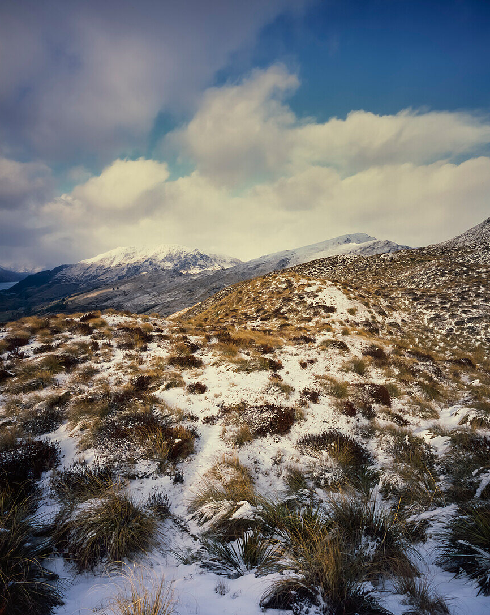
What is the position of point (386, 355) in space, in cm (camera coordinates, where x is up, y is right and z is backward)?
(-263, 765, -1239)

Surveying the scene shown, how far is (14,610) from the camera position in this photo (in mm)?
2795

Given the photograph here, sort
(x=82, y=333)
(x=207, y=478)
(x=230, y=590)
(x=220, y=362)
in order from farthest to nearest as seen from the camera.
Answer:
(x=82, y=333)
(x=220, y=362)
(x=207, y=478)
(x=230, y=590)

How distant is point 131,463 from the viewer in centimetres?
542

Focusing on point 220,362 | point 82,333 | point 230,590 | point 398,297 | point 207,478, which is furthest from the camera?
point 398,297

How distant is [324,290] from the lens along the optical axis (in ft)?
75.0

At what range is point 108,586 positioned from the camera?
3281 mm

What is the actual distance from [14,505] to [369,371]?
1190 cm

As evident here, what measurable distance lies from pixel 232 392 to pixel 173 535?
15.2 ft

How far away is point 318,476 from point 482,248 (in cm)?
4465

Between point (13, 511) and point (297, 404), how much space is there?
23.3 ft

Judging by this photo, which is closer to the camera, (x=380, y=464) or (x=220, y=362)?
(x=380, y=464)

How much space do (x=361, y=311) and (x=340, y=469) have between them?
16549 mm

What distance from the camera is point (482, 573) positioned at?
3.03m

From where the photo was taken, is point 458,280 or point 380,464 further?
point 458,280

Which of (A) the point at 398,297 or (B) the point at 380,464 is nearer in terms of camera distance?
(B) the point at 380,464

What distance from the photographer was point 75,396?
787 centimetres

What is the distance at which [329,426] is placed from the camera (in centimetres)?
705

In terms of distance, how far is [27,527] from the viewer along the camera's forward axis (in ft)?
12.5

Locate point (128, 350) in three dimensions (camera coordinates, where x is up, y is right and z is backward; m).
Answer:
(-2.23, -5.98, -11.68)

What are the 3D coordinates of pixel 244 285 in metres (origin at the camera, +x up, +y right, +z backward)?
(3.40, -0.13, -36.03)

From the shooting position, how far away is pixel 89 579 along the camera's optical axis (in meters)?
3.38

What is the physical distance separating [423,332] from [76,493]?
21.9 metres
